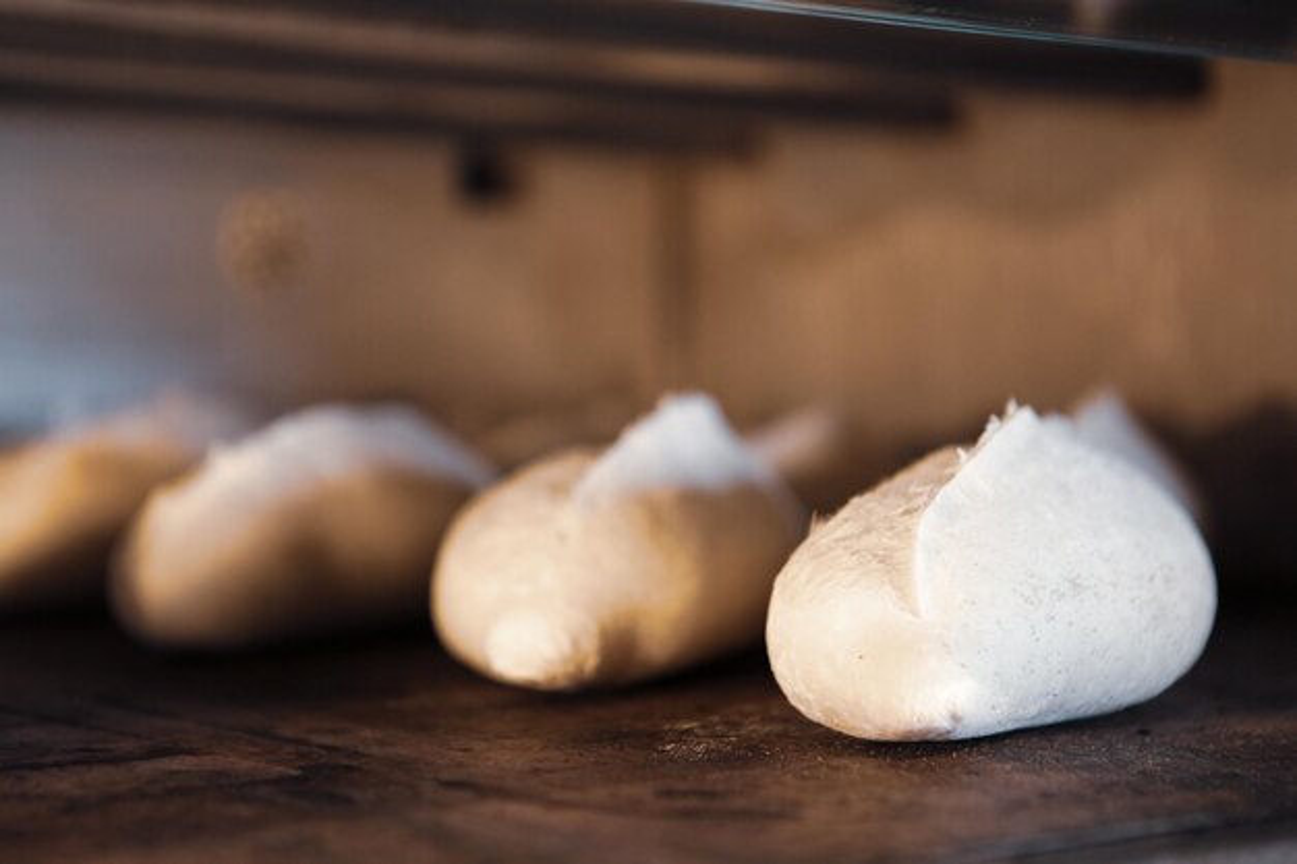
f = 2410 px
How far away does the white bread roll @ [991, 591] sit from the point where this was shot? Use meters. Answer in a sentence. The distance between the lens and the white bread roll @ [991, 591] is 0.503 m.
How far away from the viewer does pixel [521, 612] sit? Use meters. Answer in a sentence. Along the camera's viewing axis, pixel [521, 612] is 0.573 m out.
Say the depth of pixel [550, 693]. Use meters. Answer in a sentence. The picture puts pixel [550, 693] at a depth of 0.582 m.
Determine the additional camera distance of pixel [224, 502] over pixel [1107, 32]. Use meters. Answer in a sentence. Seen from the camera, pixel [224, 502] lies further off than pixel [1107, 32] by about 0.093 m.
